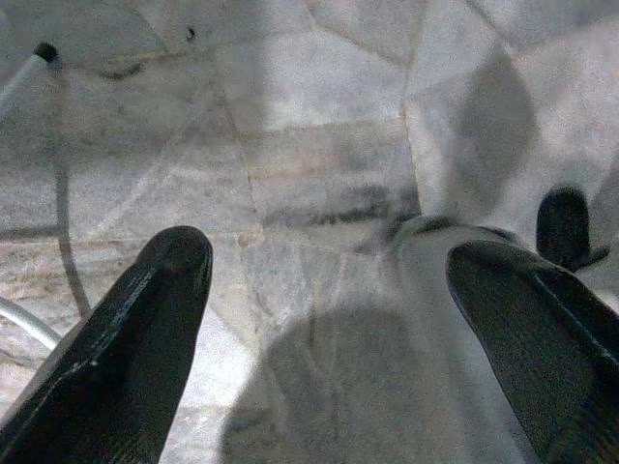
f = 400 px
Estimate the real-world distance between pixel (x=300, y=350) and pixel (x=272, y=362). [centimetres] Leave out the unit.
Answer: 5.3
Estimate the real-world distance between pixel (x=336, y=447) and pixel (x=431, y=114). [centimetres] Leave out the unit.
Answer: 56.7
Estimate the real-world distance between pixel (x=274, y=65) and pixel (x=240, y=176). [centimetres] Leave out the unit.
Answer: 18.3
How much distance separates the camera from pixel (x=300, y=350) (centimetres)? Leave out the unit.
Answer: 65.1
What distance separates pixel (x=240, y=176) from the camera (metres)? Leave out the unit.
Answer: 0.640
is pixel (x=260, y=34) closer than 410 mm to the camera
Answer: no
